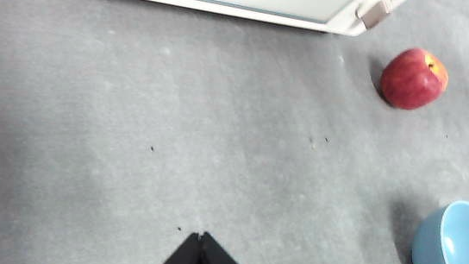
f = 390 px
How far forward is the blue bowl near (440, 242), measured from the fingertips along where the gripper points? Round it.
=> Along where the gripper points, the separation between its tips and the blue bowl near (440, 242) is 23 centimetres.
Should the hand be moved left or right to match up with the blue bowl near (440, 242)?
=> The blue bowl near (440, 242) lies to the gripper's right.
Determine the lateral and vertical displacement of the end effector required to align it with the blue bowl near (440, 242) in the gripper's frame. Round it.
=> The alignment correction needed for the blue bowl near (440, 242) in the gripper's frame is 24 centimetres right and 14 centimetres down.
